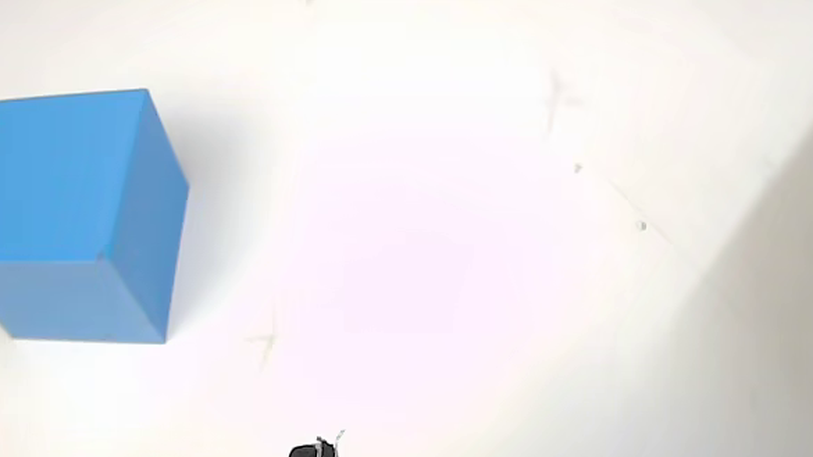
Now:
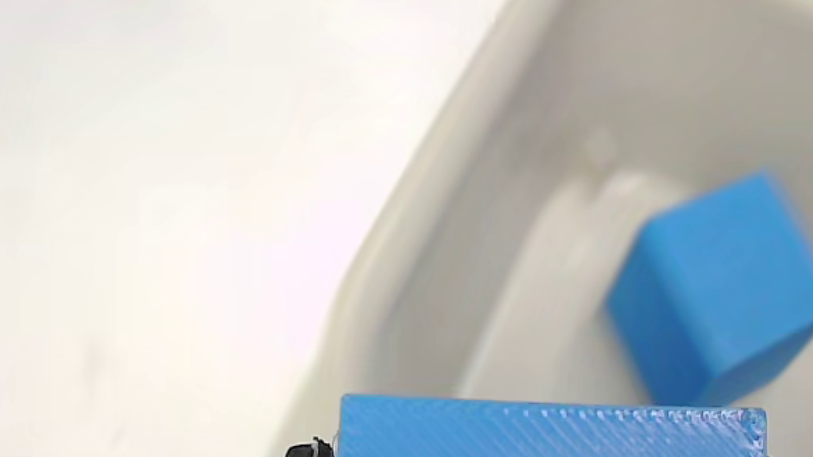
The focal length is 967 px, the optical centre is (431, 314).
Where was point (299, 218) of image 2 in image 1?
[775, 50]
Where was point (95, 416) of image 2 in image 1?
[549, 169]
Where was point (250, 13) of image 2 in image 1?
out of view
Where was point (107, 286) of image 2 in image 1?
[579, 54]
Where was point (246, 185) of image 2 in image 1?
[726, 7]
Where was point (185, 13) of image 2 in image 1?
out of view
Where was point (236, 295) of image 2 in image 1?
[712, 98]
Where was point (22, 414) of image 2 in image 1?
[463, 150]
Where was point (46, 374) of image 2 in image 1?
[499, 117]
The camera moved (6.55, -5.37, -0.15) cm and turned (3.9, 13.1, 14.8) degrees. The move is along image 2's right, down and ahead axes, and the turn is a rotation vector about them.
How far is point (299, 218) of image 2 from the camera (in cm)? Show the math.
Match in image 1: (775, 50)
Lens distortion: too large to triangulate
Estimated depth: about 31.0 cm
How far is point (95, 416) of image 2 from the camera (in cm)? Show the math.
Match in image 1: (549, 169)
Lens distortion: too large to triangulate
Estimated depth: about 27.7 cm
